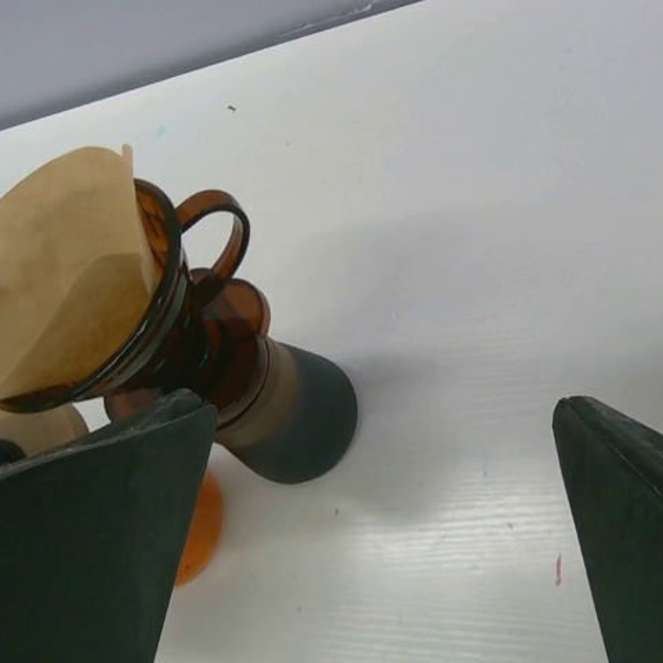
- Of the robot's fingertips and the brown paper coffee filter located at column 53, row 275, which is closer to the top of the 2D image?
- The brown paper coffee filter located at column 53, row 275 is nearer the top of the 2D image than the robot's fingertips.
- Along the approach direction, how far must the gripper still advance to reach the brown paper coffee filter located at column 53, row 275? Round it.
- 8 cm from the fingertips.
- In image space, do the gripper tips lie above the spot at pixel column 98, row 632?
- Yes.
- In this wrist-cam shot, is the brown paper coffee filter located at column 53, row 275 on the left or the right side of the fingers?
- From what I can see, left.
